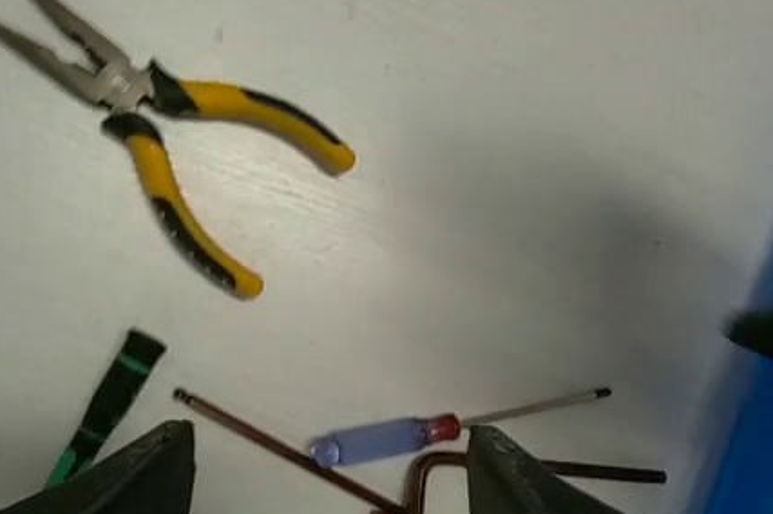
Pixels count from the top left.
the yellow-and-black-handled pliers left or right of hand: left
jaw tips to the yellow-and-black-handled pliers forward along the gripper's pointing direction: 7.6 inches
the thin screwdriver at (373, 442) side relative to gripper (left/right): right
